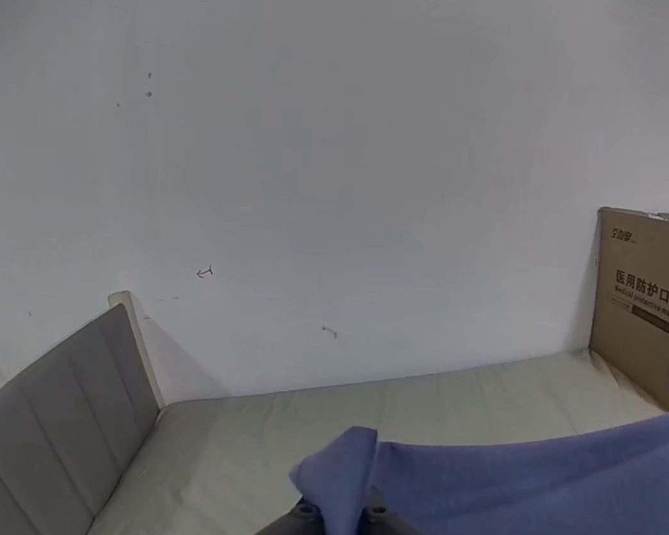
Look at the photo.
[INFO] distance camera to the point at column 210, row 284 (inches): 40.1
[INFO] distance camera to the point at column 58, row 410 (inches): 22.7
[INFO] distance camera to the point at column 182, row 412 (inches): 39.2
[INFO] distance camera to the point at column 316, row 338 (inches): 41.6
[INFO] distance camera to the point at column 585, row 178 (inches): 38.3
